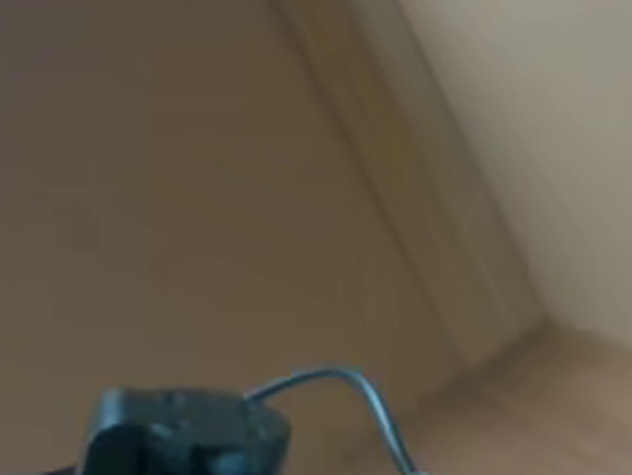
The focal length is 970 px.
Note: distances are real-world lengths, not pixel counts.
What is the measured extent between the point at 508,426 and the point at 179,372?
0.325m

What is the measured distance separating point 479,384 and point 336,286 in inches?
7.14

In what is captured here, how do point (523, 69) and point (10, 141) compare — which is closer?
point (523, 69)

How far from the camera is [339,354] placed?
1006 mm

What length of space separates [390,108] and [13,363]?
42.6cm

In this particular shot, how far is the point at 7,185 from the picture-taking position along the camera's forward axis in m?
0.928

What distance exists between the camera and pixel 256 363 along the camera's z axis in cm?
98.9

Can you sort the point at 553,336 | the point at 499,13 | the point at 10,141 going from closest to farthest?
the point at 499,13, the point at 10,141, the point at 553,336

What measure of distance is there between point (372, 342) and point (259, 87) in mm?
280

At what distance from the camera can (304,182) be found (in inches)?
38.53

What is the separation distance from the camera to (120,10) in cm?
92.8

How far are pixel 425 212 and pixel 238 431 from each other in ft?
2.219

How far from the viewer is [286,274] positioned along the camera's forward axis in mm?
986

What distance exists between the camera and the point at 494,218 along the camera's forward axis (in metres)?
1.020

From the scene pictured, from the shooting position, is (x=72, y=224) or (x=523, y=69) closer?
(x=523, y=69)

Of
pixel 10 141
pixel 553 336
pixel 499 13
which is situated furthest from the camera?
pixel 553 336

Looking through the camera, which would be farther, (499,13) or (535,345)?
(535,345)

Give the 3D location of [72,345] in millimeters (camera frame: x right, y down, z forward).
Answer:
(-218, 102, 953)

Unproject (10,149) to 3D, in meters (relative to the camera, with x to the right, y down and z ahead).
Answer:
(-0.260, -0.075, 0.925)

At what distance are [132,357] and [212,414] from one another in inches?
24.37

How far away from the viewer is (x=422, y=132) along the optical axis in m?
0.994

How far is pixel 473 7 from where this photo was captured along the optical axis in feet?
2.701

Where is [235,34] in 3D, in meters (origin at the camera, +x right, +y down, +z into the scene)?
(-0.069, -0.190, 0.950)
